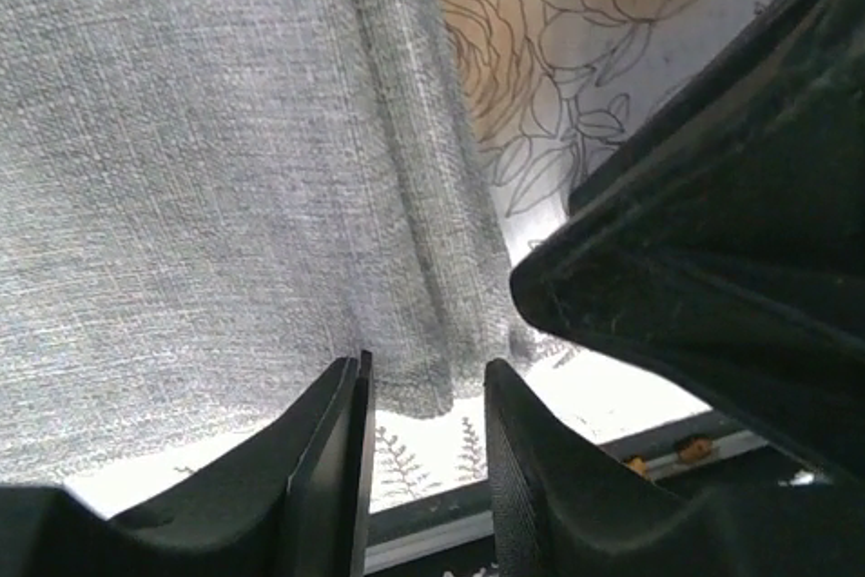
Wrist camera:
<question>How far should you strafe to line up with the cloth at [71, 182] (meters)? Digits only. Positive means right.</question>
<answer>-0.064</answer>
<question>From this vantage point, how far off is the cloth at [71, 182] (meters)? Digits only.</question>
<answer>0.142</answer>
